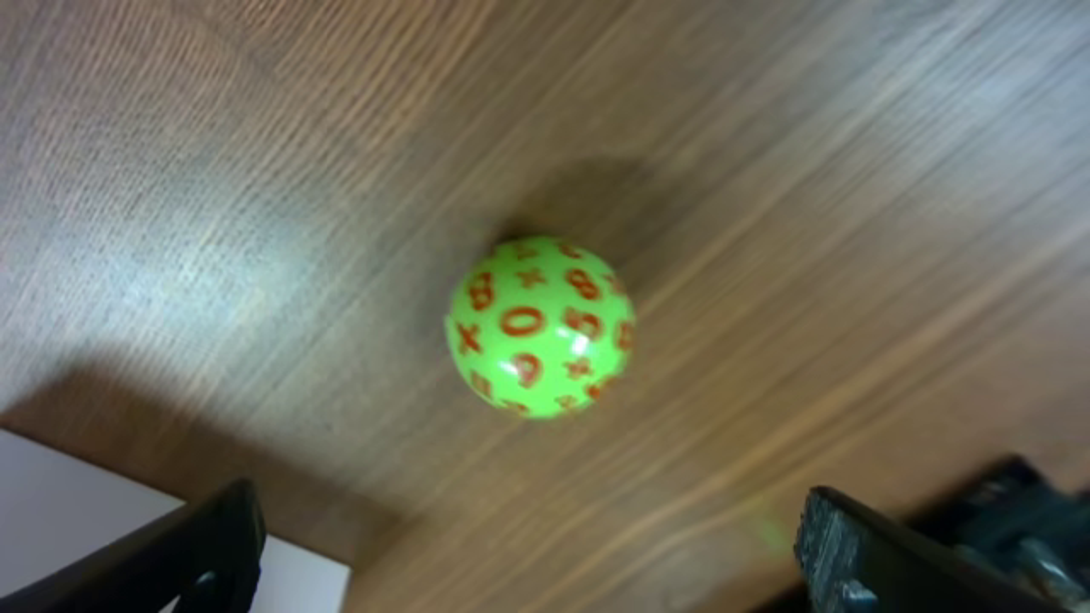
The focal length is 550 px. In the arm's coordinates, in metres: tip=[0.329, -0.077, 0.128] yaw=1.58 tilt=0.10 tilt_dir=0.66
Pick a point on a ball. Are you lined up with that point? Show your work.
Ball: pixel (542, 315)
Where the gripper would land: (523, 266)
Error right in the image ≈ 0.006 m
Error up in the image ≈ -0.010 m
Image right, in the arm's axes = (cos(yaw), sin(yaw)) = (cos(1.58), sin(1.58)) = (-0.009, 1.000)
Image up, in the arm's axes = (-sin(yaw), cos(yaw)) = (-1.000, -0.009)
Move = error right × image right + error up × image up = 0.006 × (-0.009, 1.000) + (-0.010) × (-1.000, -0.009) = (0.010, 0.006) m
Target = tip + move = (0.329, -0.077) + (0.010, 0.006) = (0.339, -0.071) m
Distance to move = √(0.010² + 0.006²) = 0.012 m
Lined up (within 0.02 m)? 0.012 < 0.02, so yes
